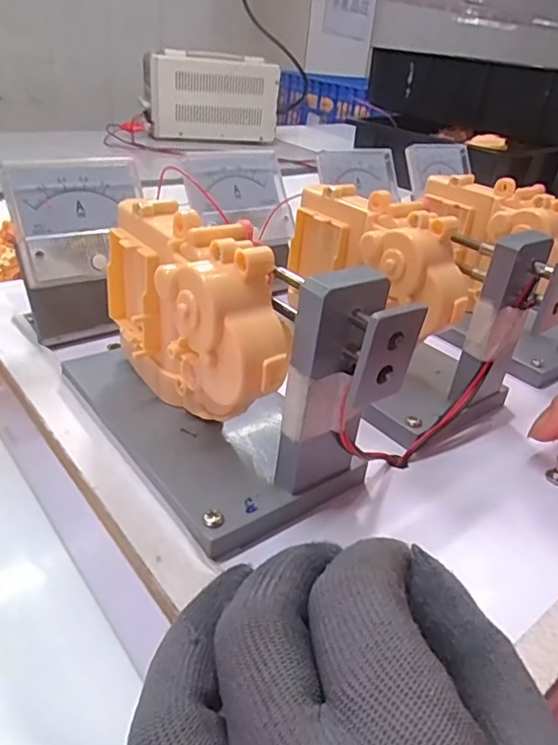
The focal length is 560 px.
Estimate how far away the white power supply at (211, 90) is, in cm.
115.3
